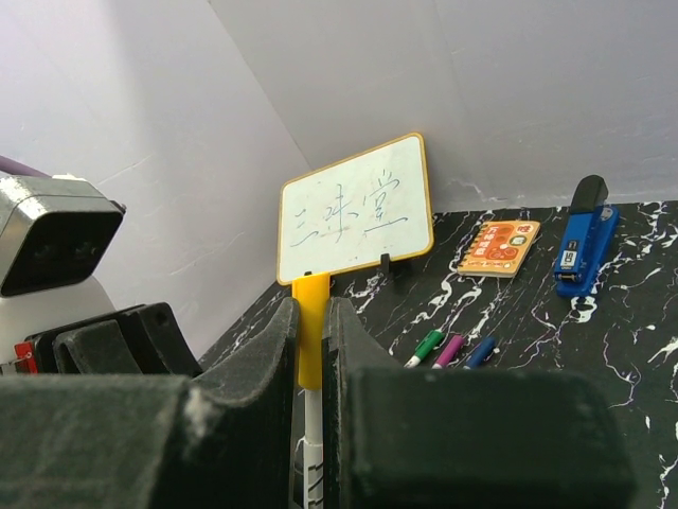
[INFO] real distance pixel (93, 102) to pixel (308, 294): 26.9 inches
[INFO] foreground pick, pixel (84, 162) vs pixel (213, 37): Pixel (84, 162)
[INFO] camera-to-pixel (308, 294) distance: 5.6 inches
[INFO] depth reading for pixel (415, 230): 24.4 inches
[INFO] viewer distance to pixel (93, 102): 25.6 inches
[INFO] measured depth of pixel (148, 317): 7.2 inches
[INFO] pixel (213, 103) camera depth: 30.4 inches
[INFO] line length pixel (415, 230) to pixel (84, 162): 20.7 inches
